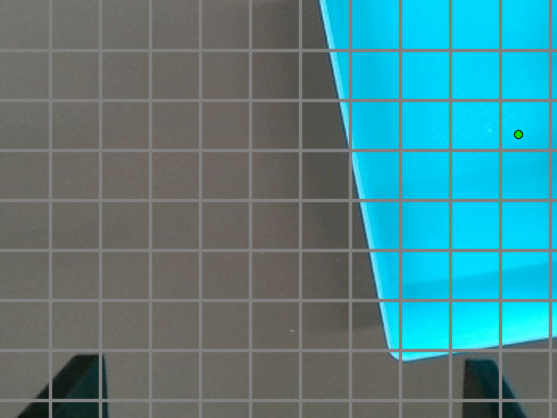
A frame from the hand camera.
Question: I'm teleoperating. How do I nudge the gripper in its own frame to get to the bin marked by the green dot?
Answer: 7.2 inches right, 1.2 inches up and 15.3 inches forward to get there.

